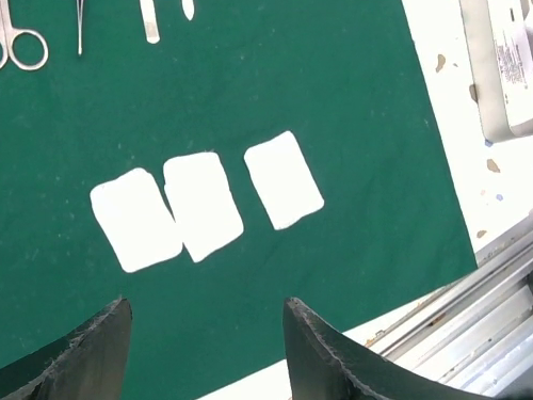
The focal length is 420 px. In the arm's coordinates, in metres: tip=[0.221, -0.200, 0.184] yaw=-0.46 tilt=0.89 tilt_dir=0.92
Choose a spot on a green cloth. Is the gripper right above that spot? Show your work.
Green cloth: at (0, 260)
Where the gripper would land: (164, 273)
Error right in the image ≈ -0.111 m
Error up in the image ≈ 0.011 m
Image right, in the arm's axes = (cos(yaw), sin(yaw)) = (cos(-0.46), sin(-0.46)) = (0.896, -0.444)
Image up, in the arm's axes = (-sin(yaw), cos(yaw)) = (0.444, 0.896)
Move = error right × image right + error up × image up = -0.111 × (0.896, -0.444) + 0.011 × (0.444, 0.896) = (-0.095, 0.059) m
Goal = tip + move = (0.221, -0.200) + (-0.095, 0.059) = (0.126, -0.141) m
Distance to move = √((-0.095)² + 0.059²) = 0.112 m
Lined up (within 0.02 m)? 0.112 ≥ 0.02, so no
